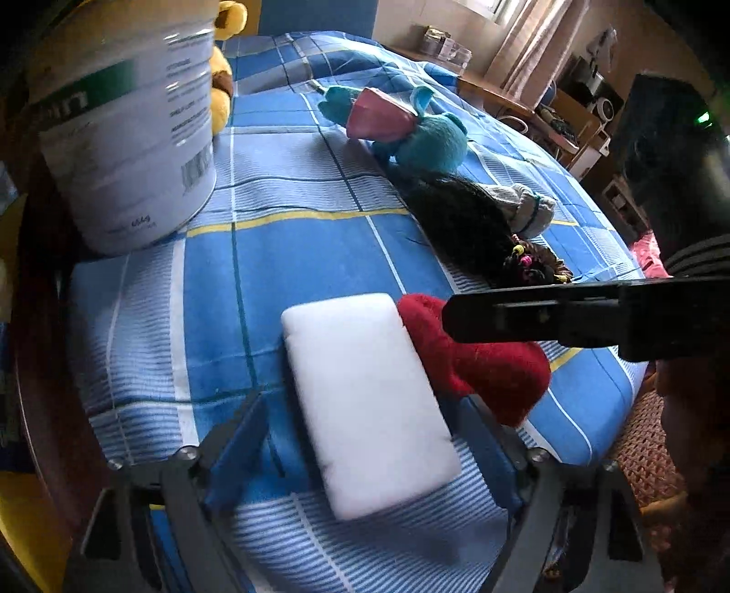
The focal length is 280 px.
Find the real distance, not the image one, between the sock @ (497, 370) and pixel (186, 396). I need it in centimetres. No need to be exact. Say it as you would aloud.
Answer: fourteen centimetres
Give me the direct distance from the blue checked bedspread @ (297, 265) to the white sponge @ (370, 402). I need it in centimetres. No need to be exact. Say it as you would aloud.
Answer: nine centimetres
I want to know how far the sock @ (497, 370) is from the camera. I need it in centimetres. No need to be exact. Say it as you would aloud.
Answer: eleven centimetres
I'm wondering how far pixel (527, 379) is from pixel (388, 292). I need it in centimetres. No need to be exact. Say it as you would aloud.
Answer: nine centimetres
